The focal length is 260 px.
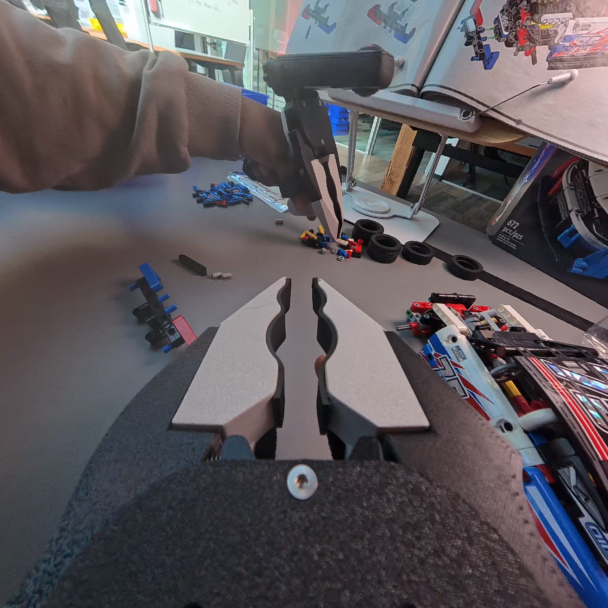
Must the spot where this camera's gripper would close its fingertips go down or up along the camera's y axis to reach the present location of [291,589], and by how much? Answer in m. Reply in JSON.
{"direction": "down", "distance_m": 0.057}

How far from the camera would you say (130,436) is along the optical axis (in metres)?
0.061

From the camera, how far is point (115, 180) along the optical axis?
0.267 m

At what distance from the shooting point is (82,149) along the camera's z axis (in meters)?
0.235

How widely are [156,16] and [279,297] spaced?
3.287m

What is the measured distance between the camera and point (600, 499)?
11.2 centimetres

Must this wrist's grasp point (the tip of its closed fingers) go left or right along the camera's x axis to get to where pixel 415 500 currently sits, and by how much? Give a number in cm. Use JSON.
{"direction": "right", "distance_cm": 2.1}

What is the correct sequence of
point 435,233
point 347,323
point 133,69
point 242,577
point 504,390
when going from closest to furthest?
point 242,577 → point 347,323 → point 504,390 → point 133,69 → point 435,233

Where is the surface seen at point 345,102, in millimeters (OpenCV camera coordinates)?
(60, -295, 373)

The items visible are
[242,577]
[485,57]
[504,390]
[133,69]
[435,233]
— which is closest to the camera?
[242,577]

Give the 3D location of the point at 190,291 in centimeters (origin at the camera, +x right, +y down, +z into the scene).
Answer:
(-11.4, -1.2, 25.5)

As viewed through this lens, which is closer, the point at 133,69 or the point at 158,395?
the point at 158,395

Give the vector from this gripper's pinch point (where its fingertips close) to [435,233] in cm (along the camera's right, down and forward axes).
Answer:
(22.9, -10.9, 29.1)

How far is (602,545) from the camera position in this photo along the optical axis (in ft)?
0.347

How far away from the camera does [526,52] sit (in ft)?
0.847

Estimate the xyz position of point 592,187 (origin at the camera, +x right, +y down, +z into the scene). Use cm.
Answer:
(37.0, -14.9, 32.8)

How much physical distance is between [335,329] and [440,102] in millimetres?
364

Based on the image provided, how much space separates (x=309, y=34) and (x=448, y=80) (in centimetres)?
23.5

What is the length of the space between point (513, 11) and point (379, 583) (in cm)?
44.2

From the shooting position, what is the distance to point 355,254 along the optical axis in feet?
1.126

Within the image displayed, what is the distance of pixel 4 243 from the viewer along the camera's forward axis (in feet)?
0.869

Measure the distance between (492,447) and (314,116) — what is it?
0.321m

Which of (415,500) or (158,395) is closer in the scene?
(415,500)

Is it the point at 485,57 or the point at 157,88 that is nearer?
the point at 157,88

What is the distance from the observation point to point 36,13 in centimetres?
341.1

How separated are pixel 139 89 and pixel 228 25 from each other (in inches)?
127.31

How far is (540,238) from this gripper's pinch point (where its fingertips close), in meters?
0.435
